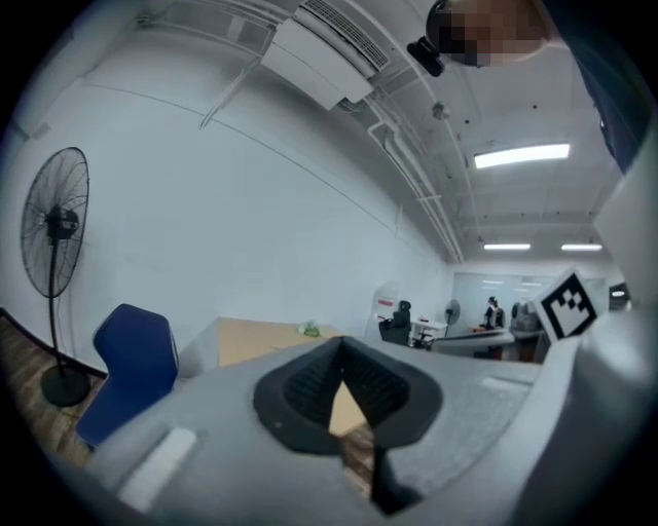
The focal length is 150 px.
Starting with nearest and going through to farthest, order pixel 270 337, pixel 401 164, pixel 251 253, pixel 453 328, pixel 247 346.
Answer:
pixel 247 346
pixel 270 337
pixel 251 253
pixel 401 164
pixel 453 328

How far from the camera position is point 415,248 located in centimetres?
284.1

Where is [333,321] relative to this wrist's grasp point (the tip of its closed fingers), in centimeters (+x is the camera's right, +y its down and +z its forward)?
(-2.9, 58.9, 146.8)

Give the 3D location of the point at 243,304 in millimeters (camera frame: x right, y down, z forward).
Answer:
(-688, 330, 1035)

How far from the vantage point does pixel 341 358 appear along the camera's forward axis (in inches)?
3.97

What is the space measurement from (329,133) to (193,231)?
1699mm

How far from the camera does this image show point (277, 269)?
3.961 ft

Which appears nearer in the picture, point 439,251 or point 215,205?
point 215,205

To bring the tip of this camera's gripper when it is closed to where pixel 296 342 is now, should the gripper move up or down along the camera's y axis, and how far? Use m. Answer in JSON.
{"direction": "down", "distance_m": 0.479}

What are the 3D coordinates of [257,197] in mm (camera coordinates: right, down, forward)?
(-606, -488, 1085)

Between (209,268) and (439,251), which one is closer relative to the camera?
(209,268)

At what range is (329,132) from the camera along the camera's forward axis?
4.928ft

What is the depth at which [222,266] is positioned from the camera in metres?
0.950

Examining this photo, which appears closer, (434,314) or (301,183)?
(301,183)

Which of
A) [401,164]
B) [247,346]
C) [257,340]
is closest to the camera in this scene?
[247,346]

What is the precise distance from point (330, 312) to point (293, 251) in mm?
740

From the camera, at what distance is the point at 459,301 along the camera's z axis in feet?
13.157

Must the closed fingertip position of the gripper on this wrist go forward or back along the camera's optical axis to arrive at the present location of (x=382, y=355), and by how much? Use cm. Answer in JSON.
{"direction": "back", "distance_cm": 3.2}

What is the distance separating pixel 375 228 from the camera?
2.005 meters

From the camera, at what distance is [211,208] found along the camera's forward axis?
88.1 cm

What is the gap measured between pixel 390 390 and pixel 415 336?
11.050 ft

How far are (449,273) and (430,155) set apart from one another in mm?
3972

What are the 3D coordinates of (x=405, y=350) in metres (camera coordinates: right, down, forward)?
(0.041, 0.053, 0.079)

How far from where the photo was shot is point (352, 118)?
1.611m

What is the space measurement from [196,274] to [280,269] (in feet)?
2.018

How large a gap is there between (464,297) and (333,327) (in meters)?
4.716

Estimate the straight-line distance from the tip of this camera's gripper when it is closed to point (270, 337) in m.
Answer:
0.984
